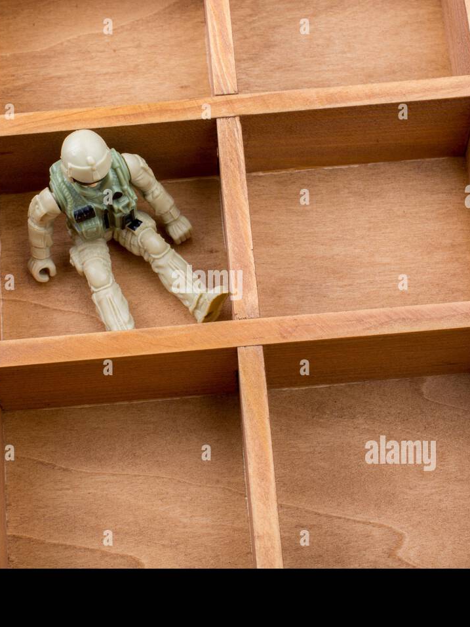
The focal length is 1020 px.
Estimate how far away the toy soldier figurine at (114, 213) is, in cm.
23.4
